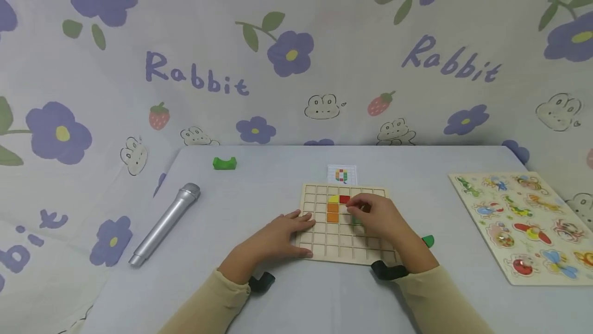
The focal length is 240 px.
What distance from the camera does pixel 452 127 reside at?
0.728 metres

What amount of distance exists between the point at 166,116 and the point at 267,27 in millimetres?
398

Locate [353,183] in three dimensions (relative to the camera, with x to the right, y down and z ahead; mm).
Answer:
(166, 54, 655)

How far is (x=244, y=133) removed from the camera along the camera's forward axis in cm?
75.3

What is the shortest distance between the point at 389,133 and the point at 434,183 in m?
0.596

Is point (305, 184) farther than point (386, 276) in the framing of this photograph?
Yes

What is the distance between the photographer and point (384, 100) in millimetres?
651

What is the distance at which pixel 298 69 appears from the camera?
0.571 meters

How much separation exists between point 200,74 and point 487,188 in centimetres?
78.6

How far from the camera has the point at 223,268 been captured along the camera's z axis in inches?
17.14

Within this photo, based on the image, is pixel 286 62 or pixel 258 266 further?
pixel 286 62

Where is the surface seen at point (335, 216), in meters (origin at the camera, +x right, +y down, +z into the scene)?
(0.105, 0.133, 0.582)

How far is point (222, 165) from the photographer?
0.710 meters

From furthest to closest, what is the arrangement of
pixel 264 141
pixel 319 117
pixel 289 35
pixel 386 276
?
pixel 264 141
pixel 319 117
pixel 289 35
pixel 386 276

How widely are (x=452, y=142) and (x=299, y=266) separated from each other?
677 millimetres

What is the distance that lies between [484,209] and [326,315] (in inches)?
17.86

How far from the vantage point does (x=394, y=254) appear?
1.650 feet

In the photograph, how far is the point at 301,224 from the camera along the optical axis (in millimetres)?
540

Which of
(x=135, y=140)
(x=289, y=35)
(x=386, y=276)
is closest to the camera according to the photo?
(x=386, y=276)

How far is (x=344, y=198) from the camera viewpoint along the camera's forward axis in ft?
2.010

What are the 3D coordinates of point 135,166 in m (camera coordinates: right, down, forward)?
(-0.376, 0.001, 0.580)

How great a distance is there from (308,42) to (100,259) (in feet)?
2.198
